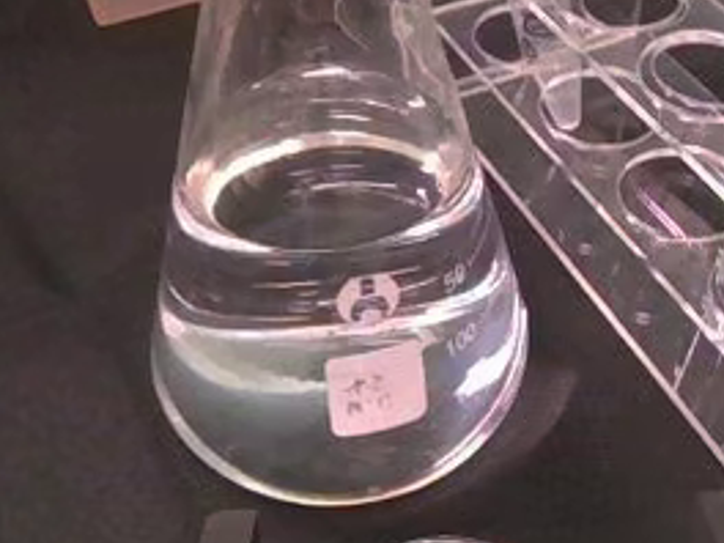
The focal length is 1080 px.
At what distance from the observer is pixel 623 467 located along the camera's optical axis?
239 millimetres

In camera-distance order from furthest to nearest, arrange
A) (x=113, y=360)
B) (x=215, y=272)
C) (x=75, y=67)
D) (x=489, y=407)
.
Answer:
1. (x=75, y=67)
2. (x=113, y=360)
3. (x=489, y=407)
4. (x=215, y=272)

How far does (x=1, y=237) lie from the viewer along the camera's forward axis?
0.960 feet

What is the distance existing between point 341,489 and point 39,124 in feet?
0.517

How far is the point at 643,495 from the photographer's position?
9.22 inches

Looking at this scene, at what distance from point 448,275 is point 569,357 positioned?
0.217 feet

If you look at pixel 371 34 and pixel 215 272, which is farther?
pixel 215 272

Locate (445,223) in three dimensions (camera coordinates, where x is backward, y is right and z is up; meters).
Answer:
(-0.201, 0.016, 0.009)

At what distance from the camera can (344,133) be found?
18.4cm

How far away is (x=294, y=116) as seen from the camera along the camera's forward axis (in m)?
0.182

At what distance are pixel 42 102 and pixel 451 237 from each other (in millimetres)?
176

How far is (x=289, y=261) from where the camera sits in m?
0.195

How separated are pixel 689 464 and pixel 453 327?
68 mm

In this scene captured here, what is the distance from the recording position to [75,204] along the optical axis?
0.300 metres

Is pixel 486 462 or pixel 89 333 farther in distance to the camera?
pixel 89 333

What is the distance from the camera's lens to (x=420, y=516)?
23.3 cm

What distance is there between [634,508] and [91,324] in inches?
5.31

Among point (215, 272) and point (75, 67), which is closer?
point (215, 272)

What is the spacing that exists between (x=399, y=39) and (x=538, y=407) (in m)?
0.106

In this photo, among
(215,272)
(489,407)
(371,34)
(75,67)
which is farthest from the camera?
(75,67)

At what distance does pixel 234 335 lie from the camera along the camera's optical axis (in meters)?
0.205

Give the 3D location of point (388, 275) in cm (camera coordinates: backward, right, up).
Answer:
(-19.9, 0.5, 0.0)

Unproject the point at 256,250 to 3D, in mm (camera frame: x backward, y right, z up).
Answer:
(-195, -19, 4)
